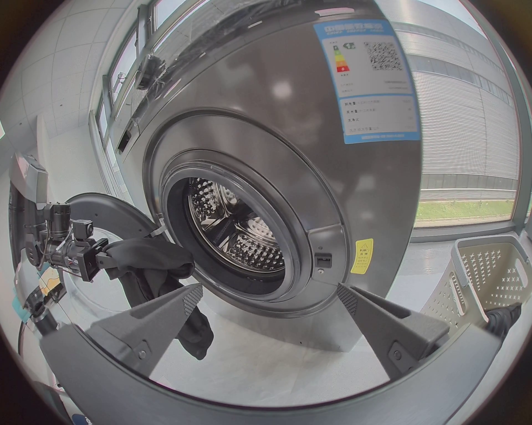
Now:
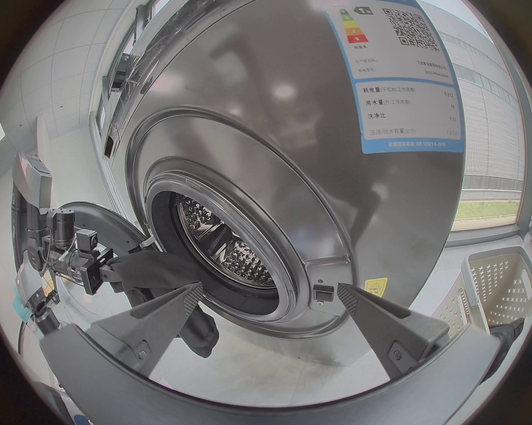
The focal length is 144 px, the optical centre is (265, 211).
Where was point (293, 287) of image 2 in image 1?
[298, 256]
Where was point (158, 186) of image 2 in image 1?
[181, 173]
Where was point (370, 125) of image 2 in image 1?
[349, 126]
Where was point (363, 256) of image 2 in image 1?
[352, 222]
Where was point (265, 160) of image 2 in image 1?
[279, 150]
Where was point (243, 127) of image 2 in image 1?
[263, 126]
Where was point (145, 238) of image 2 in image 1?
[156, 227]
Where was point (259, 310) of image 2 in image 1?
[265, 291]
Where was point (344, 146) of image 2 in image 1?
[333, 140]
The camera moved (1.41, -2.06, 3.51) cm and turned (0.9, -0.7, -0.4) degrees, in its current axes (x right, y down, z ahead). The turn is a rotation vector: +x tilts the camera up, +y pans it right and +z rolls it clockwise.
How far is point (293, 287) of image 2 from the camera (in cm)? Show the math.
Match in image 1: (298, 256)
Lens distortion: too large to triangulate
Depth ≈ 15.0 cm
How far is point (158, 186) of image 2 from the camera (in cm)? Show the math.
Match in image 1: (181, 173)
Lens distortion: too large to triangulate
Depth ≈ 16.3 cm
